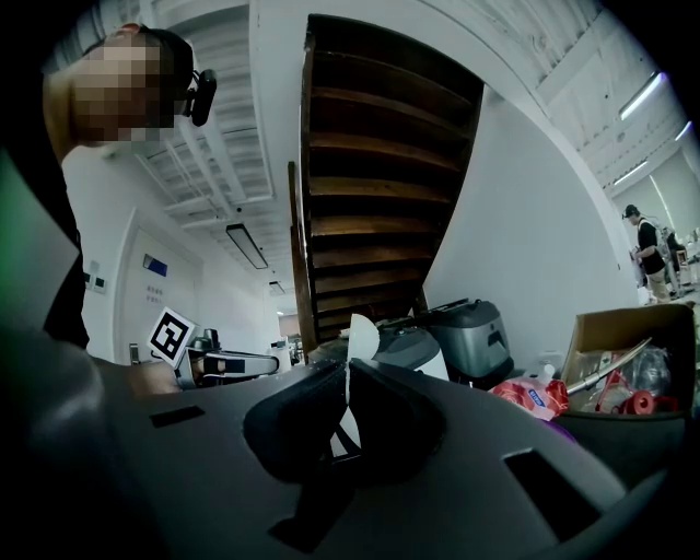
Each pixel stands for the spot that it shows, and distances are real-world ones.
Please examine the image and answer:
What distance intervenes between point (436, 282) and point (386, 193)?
107.8 centimetres

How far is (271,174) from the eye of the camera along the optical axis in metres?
1.183

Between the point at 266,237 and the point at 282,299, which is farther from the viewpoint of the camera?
the point at 282,299

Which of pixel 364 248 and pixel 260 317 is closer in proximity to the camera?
pixel 364 248

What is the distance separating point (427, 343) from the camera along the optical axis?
604 millimetres

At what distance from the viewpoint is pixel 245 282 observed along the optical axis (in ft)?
10.494

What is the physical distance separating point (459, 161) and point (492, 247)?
75.1cm

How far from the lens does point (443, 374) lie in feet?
1.925

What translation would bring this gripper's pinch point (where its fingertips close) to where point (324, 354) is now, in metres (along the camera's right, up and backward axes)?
(-0.095, -0.285, -0.584)

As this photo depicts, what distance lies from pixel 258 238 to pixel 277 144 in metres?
1.704

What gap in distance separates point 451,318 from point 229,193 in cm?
198.7

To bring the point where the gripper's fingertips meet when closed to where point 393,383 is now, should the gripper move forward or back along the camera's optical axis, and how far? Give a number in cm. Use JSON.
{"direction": "back", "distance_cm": 3.6}

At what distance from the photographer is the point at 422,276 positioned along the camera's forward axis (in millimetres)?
1750

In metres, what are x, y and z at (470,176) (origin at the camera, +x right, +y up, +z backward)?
(0.986, 0.815, -1.011)

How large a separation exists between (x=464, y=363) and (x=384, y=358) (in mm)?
652

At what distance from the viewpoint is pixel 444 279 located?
4.943 ft

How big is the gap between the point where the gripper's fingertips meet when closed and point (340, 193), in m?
1.056

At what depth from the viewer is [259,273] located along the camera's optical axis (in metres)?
3.636

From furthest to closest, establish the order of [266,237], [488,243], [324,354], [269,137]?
[266,237] → [488,243] → [269,137] → [324,354]

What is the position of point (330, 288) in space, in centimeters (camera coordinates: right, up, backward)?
(-15.1, -8.8, -151.0)

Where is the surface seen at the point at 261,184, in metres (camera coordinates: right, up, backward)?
(-0.827, 0.917, -1.372)

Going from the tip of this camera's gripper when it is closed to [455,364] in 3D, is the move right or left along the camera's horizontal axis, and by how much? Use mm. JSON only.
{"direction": "right", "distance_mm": 651}

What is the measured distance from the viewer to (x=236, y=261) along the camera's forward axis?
9.411 feet

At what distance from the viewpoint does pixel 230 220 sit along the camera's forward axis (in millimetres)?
1499

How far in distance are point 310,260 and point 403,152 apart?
1.028 meters

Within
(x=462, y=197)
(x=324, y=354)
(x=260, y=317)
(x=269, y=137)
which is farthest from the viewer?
(x=260, y=317)

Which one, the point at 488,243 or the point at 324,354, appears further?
the point at 488,243
